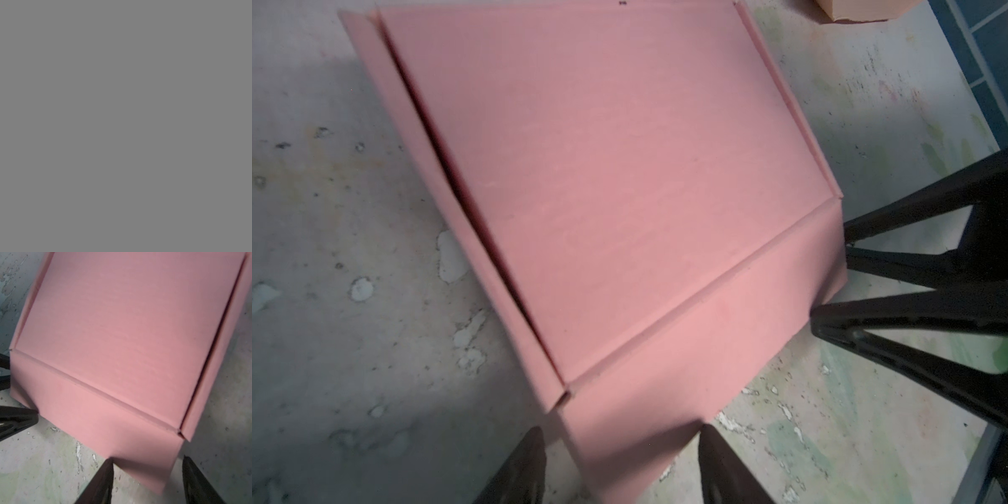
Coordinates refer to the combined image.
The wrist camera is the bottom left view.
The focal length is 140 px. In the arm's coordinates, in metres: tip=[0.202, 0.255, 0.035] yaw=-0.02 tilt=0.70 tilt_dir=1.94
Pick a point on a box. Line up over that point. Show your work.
Box: at (126, 328)
Going straight down, the gripper lands at: (144, 465)
Error right in the picture ≈ -0.005 m
Error up in the picture ≈ 0.081 m
Picture right, in the arm's axes = (cos(yaw), sin(yaw)) = (cos(-0.02), sin(-0.02)) = (1.000, -0.020)
Picture up, in the arm's axes = (-sin(yaw), cos(yaw)) = (0.020, 1.000)
Move = error right · picture right + error up · picture up = -0.005 · (1.000, -0.020) + 0.081 · (0.020, 1.000) = (-0.003, 0.081) m
Goal = tip + move = (0.202, 0.255) + (-0.003, 0.081) = (0.199, 0.336) m
Length of the move = √((-0.003)² + 0.081²) = 0.081 m
Lined up before the move (within 0.02 m)? 0.081 ≥ 0.02, so no
